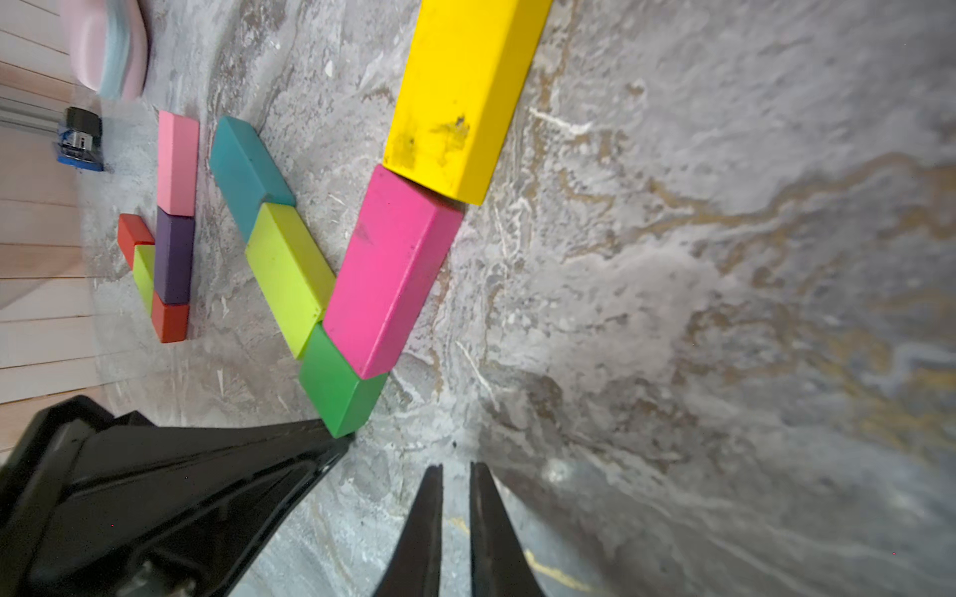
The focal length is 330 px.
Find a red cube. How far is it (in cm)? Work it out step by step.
Location: (170, 324)
Edges: (151, 315), (187, 319)
Span in pixels = √((187 - 151)² + (319 - 315)²) = 36 px
Physical span ≈ 2.7 cm
Depth = focal length × physical span / span in pixels = 330 × 2.7 / 36 = 24.8 cm
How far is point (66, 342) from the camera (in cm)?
56.6
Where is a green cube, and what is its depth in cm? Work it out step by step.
Location: (339, 383)
Edges: (301, 361), (371, 412)
Span in pixels = √((371 - 301)² + (412 - 361)²) = 87 px
Physical span ≈ 3.4 cm
Depth = focal length × physical span / span in pixels = 330 × 3.4 / 87 = 12.9 cm
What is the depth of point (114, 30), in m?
0.249
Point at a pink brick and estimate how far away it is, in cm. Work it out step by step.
Location: (177, 162)
Edges: (158, 162), (197, 164)
Span in pixels = √((197 - 158)² + (164 - 162)²) = 39 px
Physical span ≈ 2.5 cm
Depth = focal length × physical span / span in pixels = 330 × 2.5 / 39 = 21.2 cm
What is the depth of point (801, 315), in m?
0.061
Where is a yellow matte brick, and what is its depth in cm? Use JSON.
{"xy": [460, 93], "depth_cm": 8.4}
